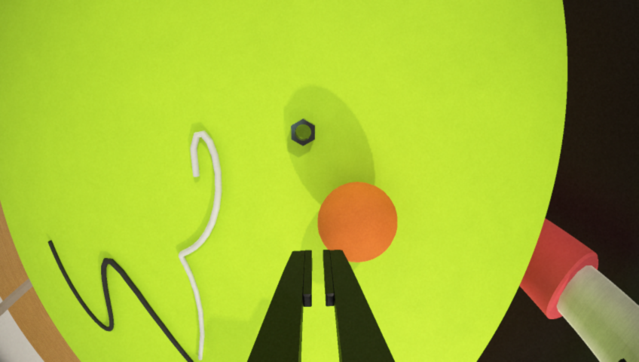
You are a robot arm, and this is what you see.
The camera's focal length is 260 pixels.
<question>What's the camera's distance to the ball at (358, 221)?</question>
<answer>About 117 millimeters.</answer>
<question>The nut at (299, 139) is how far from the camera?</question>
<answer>About 141 millimeters.</answer>
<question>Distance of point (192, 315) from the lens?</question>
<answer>About 189 millimeters.</answer>
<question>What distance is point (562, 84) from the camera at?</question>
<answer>About 131 millimeters.</answer>
